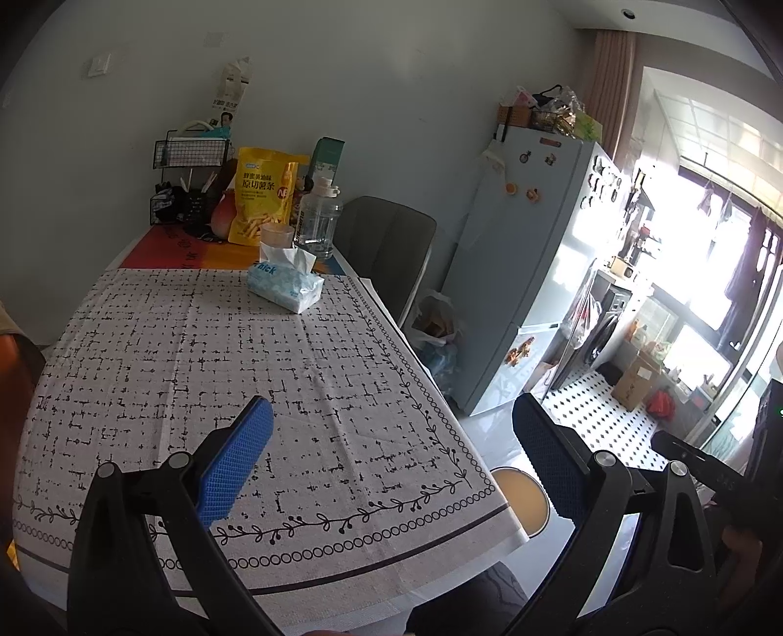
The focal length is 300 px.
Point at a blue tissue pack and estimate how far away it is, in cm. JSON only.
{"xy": [287, 284], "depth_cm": 57.1}
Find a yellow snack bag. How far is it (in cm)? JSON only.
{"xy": [262, 201], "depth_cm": 76.5}
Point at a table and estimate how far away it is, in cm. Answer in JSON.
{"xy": [206, 372], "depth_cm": 37.8}
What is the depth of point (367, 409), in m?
0.423
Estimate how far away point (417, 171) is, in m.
1.240
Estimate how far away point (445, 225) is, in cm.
145.7
